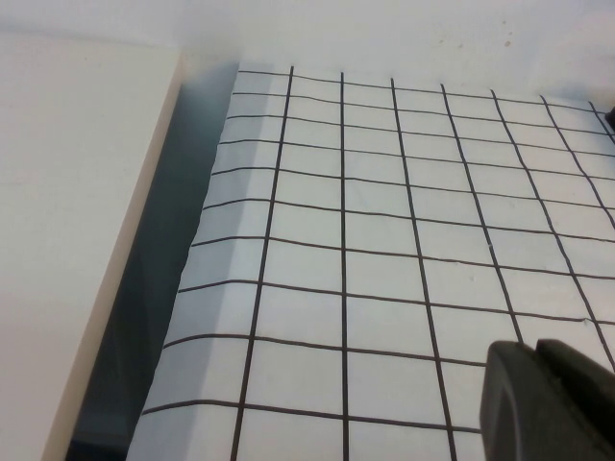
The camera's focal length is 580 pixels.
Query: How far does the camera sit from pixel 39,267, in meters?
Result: Roughly 0.36 m from the viewpoint.
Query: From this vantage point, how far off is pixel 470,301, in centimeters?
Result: Depth: 41 cm.
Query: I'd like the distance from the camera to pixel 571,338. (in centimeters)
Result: The camera is 40 cm from pixel 571,338.
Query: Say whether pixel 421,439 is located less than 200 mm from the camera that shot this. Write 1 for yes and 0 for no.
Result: 0
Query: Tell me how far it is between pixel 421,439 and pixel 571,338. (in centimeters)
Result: Close to 14 cm.
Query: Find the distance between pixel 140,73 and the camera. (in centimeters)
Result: Somewhere near 55 cm.
